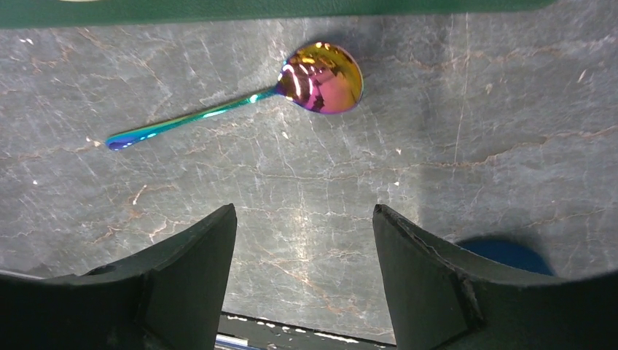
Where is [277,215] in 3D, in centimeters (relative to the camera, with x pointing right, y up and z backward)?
(-2.4, -3.1, -25.0)

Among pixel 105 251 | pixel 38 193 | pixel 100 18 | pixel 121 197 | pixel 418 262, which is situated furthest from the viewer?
pixel 105 251

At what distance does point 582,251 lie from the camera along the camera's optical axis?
204mm

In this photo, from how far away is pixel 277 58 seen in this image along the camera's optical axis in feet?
0.592

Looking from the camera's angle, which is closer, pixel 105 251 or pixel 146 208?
pixel 146 208

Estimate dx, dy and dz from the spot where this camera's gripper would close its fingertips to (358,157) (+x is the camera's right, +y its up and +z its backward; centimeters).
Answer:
(3.5, 2.9, -5.4)

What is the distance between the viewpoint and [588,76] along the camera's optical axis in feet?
0.492

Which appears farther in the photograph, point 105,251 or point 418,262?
point 105,251

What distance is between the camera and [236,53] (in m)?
0.184

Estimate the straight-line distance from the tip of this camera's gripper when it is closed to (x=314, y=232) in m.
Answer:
0.105

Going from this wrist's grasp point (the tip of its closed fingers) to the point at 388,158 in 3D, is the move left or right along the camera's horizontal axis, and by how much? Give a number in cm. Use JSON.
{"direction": "right", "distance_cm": 5.3}

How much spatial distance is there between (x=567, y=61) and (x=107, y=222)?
0.375m

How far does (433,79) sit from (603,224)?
0.462ft

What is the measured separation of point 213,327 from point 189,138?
0.150 m

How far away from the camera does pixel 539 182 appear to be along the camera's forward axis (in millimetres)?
185

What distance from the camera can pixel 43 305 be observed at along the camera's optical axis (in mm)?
45

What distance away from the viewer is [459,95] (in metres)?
0.168

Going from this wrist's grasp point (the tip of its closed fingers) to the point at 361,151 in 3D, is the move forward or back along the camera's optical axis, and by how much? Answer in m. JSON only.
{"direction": "forward", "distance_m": 0.051}

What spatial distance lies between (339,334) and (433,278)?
0.280 meters

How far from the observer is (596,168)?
0.173 metres

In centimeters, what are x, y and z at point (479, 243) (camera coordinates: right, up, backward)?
(11.9, -4.6, -21.5)

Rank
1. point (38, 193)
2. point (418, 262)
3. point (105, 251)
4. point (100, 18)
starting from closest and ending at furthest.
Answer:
point (418, 262) < point (100, 18) < point (38, 193) < point (105, 251)

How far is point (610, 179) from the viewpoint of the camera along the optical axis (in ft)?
0.573

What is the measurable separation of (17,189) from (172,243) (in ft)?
1.098

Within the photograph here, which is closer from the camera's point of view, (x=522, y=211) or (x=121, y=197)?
(x=522, y=211)

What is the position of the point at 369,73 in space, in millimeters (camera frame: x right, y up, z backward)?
(34, 57, -173)
